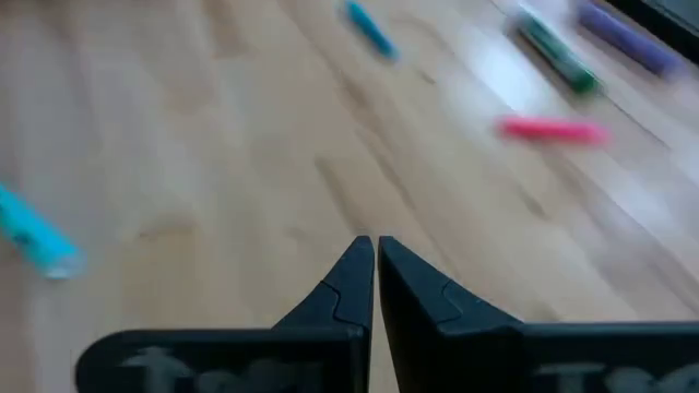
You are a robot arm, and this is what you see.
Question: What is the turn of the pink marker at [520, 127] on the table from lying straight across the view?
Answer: 3°

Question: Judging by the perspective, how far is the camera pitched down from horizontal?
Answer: 58°

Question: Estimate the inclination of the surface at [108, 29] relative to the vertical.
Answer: 90°

